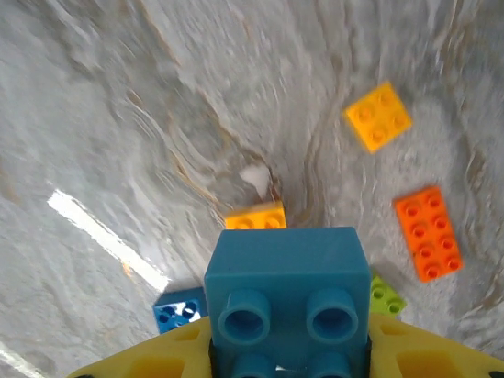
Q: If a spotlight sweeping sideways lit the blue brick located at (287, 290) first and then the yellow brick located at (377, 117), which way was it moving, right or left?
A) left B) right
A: B
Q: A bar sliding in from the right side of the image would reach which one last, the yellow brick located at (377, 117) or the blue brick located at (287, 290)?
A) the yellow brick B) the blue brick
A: B
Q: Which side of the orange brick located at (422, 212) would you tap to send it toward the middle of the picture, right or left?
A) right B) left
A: A
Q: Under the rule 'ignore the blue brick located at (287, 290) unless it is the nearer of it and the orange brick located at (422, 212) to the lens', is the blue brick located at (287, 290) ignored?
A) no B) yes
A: A
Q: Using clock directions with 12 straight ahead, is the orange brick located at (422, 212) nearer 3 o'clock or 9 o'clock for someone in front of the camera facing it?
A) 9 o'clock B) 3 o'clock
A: A
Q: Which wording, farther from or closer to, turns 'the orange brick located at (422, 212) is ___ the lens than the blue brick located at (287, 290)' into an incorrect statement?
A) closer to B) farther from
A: A
